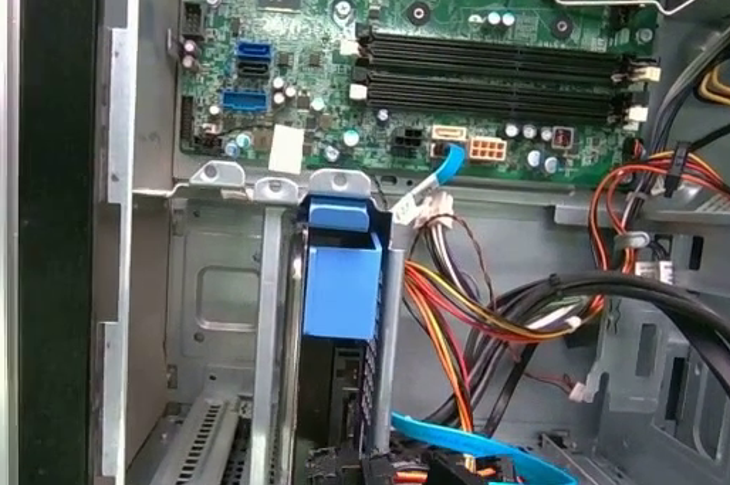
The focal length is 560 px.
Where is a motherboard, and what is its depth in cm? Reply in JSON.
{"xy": [360, 47], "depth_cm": 27.5}
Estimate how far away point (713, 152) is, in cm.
31.3
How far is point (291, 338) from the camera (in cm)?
17.2
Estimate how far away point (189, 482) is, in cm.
21.9
